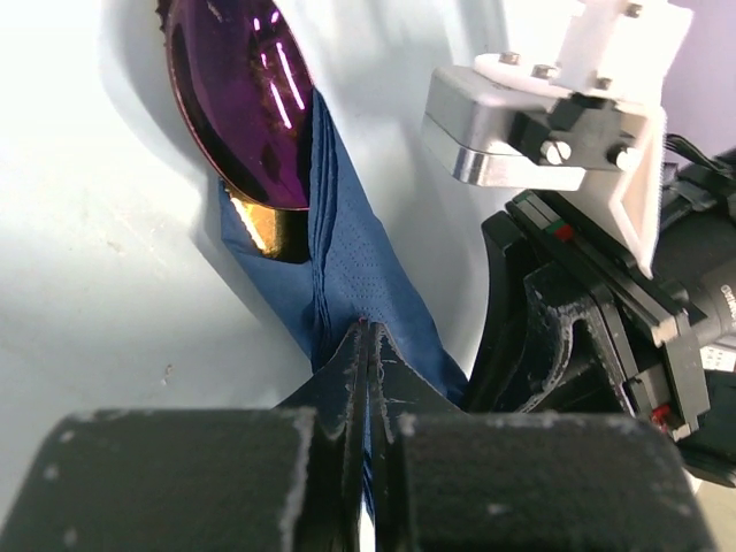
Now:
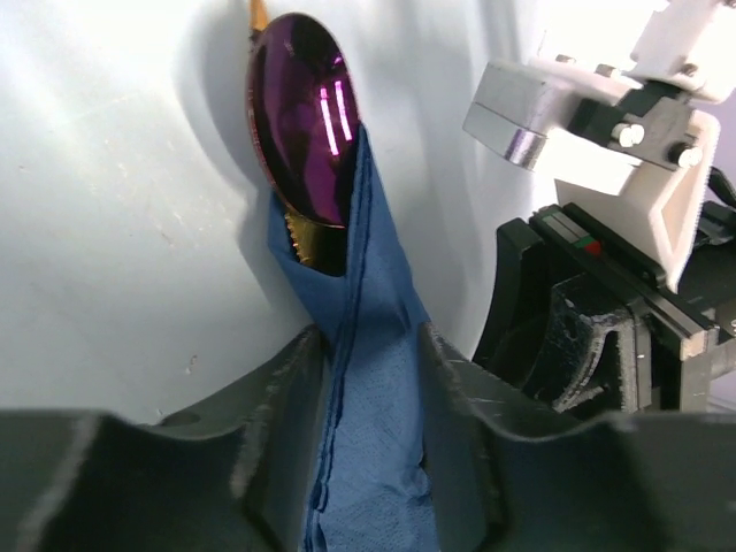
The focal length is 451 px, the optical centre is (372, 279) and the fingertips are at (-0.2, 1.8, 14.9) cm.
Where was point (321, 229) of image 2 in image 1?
[284, 214]
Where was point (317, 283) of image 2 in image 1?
[281, 274]
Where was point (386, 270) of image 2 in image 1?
[358, 247]
